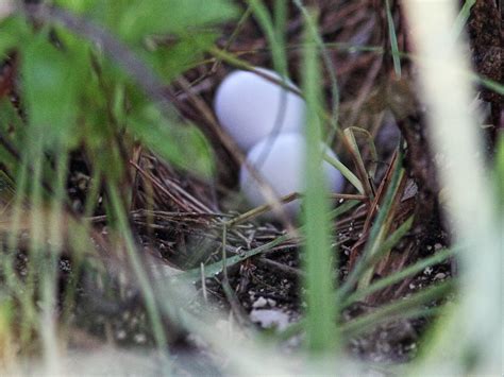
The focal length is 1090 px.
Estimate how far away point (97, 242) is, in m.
0.333
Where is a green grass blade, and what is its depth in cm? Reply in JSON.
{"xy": [316, 218], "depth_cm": 24.8}
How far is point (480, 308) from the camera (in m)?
0.237
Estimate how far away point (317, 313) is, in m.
0.247
